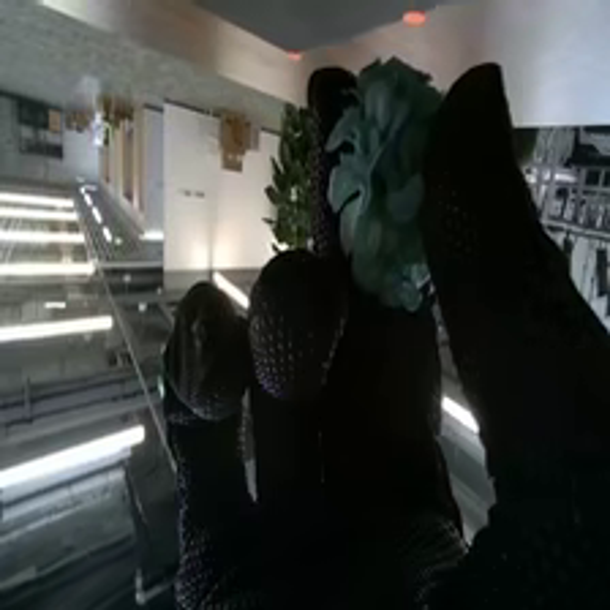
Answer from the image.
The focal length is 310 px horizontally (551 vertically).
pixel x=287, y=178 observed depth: 2.86 metres
